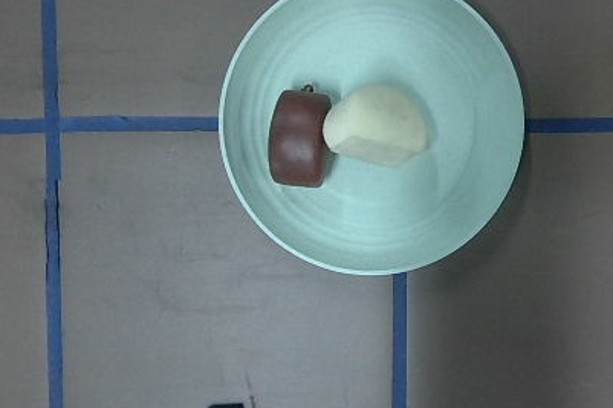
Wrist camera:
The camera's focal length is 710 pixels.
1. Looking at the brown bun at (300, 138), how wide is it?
About 34 millimeters.
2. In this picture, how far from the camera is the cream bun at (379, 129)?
That's 434 millimeters.
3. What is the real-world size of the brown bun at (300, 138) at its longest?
63 millimeters or so.
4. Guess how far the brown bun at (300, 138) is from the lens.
I'd say 449 millimeters.
